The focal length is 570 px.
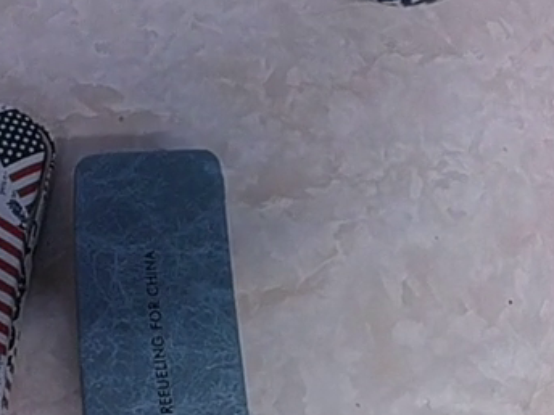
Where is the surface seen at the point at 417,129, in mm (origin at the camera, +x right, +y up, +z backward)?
(81, 45, -317)

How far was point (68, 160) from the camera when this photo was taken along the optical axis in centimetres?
27.2

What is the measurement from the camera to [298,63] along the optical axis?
1.037ft

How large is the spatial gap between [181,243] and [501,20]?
277 mm

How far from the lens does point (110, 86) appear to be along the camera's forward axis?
0.949 ft

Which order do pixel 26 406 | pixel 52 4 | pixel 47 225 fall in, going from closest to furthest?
pixel 26 406 → pixel 47 225 → pixel 52 4

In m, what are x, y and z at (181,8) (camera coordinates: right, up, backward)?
(-0.056, 0.115, -0.314)

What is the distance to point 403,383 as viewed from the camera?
26.8 cm

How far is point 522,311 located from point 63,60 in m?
0.289

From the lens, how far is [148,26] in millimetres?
306

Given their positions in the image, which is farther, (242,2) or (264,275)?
(242,2)

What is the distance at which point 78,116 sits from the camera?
0.280 meters

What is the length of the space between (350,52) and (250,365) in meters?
0.187

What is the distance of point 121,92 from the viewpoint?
29.0 cm

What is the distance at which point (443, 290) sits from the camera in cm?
28.9

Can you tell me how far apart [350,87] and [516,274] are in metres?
0.142

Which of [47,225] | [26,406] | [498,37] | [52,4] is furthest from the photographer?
[498,37]

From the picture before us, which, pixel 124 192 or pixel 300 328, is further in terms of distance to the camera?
pixel 300 328

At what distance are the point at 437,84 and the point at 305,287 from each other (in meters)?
0.152

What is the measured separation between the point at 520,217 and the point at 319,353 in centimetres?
14.6

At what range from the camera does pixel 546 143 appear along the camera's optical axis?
13.21 inches

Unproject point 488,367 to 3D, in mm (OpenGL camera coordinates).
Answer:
(112, -85, -279)

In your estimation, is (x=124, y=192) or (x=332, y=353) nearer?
(x=124, y=192)
